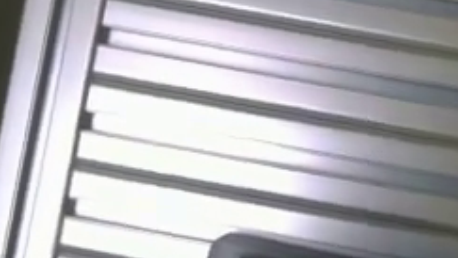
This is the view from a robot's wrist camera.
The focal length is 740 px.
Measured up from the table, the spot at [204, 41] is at 0 inches.
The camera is 13 inches above the table.
